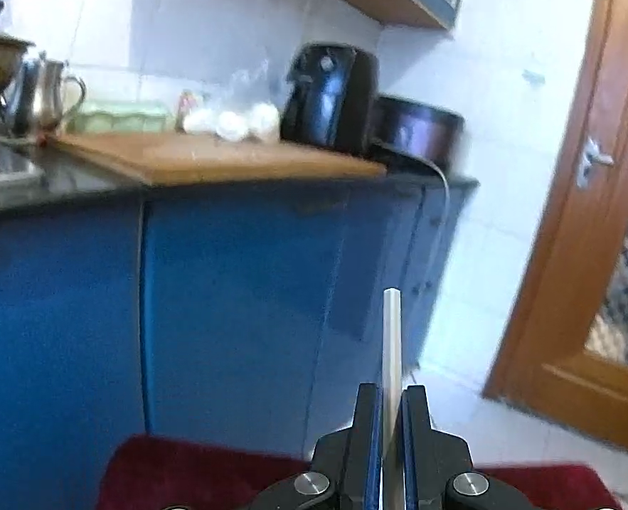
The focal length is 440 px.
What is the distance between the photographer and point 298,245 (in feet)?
2.612

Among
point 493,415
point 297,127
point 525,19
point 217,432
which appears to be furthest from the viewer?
point 493,415

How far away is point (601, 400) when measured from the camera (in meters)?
1.275

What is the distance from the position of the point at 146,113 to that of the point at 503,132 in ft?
3.750

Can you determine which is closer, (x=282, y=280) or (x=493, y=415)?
(x=282, y=280)

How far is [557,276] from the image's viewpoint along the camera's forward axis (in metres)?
1.338

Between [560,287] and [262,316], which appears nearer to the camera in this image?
[262,316]

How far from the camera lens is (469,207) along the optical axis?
1501 millimetres

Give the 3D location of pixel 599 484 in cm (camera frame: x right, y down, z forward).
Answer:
(34.2, 28.5, 40.3)

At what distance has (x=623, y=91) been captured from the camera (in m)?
1.107

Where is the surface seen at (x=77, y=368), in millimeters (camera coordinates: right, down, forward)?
(-305, 133, 485)

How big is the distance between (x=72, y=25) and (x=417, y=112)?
3.272ft

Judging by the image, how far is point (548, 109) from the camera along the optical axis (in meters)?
1.276

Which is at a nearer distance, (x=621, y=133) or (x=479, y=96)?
(x=621, y=133)

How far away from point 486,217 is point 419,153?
37.1 centimetres

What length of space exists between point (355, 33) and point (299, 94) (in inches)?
24.50

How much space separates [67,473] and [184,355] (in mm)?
262

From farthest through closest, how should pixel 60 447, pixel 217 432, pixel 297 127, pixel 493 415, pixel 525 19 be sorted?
pixel 493 415 → pixel 525 19 → pixel 297 127 → pixel 217 432 → pixel 60 447

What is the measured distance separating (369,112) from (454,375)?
1077 millimetres

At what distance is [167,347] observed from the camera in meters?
0.613

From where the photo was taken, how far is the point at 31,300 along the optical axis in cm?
41.5

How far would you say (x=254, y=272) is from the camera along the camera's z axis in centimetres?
72.3

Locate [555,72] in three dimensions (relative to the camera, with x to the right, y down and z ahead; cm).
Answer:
(78.6, -64.4, 123.9)
